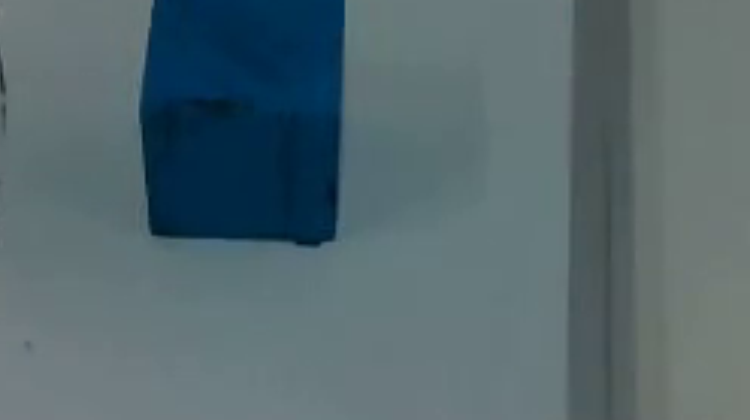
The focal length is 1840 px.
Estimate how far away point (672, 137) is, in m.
0.51
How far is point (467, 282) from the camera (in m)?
0.47
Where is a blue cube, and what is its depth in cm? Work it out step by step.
Position in the image: (246, 110)
Edges: (140, 104), (339, 109)
Apparent span = sqrt((339 - 140)^2 + (109 - 104)^2) = 199 px
Actual span ≈ 4.9 cm
Depth = focal length * actual span / apparent span = 1840 * 4.9 / 199 = 45.3 cm
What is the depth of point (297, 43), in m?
0.46
